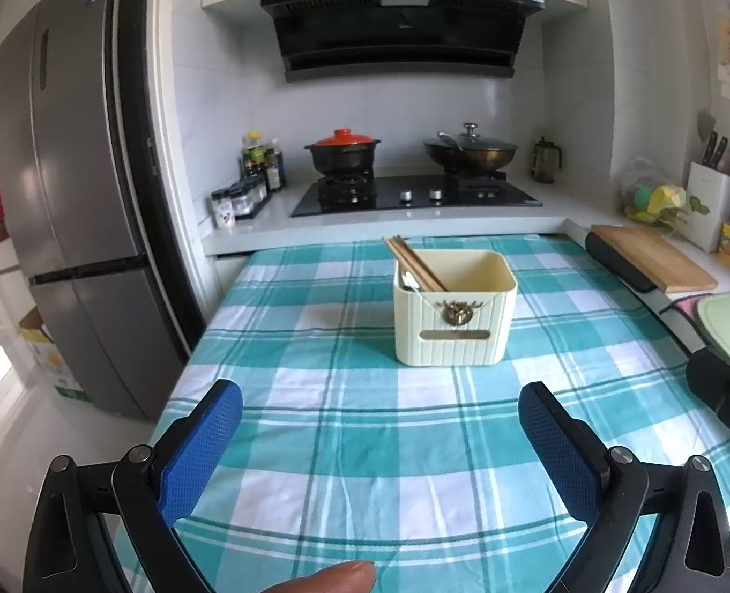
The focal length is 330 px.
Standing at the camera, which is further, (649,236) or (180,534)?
(649,236)

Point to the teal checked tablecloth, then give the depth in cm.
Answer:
(370, 449), 35.9 cm

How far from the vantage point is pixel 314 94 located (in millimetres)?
1139

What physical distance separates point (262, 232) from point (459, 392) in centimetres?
65.7

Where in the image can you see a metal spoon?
[409, 280]

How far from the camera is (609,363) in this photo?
0.412 metres

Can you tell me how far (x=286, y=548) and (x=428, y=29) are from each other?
1.367 m

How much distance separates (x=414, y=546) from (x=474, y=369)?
26.8 cm

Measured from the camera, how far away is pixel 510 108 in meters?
1.143

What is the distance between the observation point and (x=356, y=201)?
0.989m

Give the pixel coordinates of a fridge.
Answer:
(70,202)

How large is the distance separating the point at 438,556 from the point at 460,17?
1.371 meters

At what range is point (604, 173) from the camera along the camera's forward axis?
2.743 ft

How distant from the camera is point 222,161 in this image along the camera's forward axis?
976 mm

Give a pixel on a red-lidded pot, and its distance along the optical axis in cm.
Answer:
(343, 151), 95.5 cm

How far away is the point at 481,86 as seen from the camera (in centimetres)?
110.7

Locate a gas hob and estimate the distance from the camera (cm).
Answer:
[416,194], 101.1 cm

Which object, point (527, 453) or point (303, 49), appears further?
point (303, 49)

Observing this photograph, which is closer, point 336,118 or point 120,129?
point 120,129

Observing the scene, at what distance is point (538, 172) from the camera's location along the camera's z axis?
118.3 cm

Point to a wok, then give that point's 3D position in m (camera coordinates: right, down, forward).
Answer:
(469, 148), at (0.310, -0.440, 0.883)

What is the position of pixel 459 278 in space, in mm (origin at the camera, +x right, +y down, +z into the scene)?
(150, -29, 514)

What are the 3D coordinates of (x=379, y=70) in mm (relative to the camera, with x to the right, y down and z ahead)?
(47, -848, 1037)
